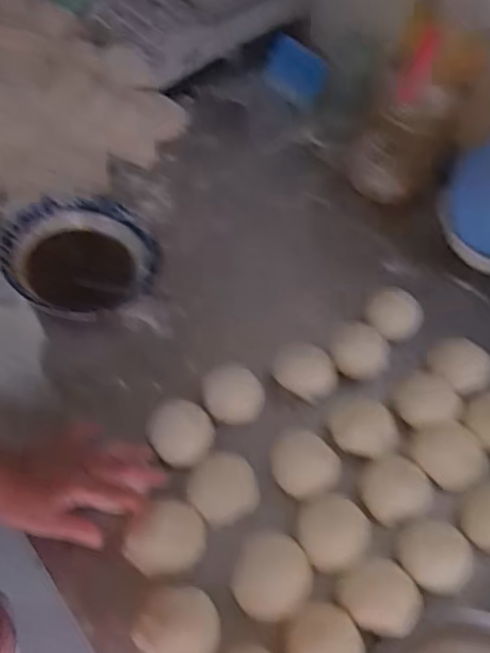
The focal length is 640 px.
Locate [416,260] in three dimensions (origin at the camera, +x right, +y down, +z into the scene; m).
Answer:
(0.229, -0.085, 0.891)

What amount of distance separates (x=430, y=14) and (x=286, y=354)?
423 millimetres

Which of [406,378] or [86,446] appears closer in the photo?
[86,446]

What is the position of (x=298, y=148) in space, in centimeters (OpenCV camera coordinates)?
(7.7, -25.5, 98.4)

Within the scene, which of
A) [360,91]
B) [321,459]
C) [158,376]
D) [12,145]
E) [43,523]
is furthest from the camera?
[360,91]

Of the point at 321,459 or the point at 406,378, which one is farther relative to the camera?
the point at 406,378

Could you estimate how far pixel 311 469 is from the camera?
24.70 inches

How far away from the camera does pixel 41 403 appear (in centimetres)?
64.7

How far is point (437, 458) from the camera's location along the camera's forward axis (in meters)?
0.678

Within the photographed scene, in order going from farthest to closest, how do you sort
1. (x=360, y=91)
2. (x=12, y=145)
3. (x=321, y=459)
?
1. (x=360, y=91)
2. (x=12, y=145)
3. (x=321, y=459)

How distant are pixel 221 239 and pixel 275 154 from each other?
18.2 centimetres

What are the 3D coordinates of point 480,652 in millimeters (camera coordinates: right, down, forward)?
(217, 300, 564)

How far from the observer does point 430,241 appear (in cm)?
88.3

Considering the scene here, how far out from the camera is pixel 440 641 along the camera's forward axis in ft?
1.841

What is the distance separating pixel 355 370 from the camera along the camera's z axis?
2.427ft

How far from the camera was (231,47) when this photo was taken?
1017 millimetres

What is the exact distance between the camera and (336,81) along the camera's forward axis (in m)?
0.970

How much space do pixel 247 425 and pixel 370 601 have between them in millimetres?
214

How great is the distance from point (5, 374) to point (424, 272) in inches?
21.89

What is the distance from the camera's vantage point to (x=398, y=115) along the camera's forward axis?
879 millimetres

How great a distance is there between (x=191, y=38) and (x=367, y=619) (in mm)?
802

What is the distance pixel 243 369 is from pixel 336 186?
1.157ft

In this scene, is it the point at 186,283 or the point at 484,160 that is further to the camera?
the point at 484,160
